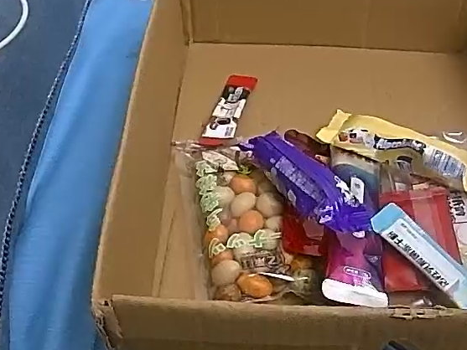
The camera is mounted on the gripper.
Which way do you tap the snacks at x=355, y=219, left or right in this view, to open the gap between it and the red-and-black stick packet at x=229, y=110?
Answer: right
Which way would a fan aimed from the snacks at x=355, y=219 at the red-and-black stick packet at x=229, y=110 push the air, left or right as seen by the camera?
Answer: left
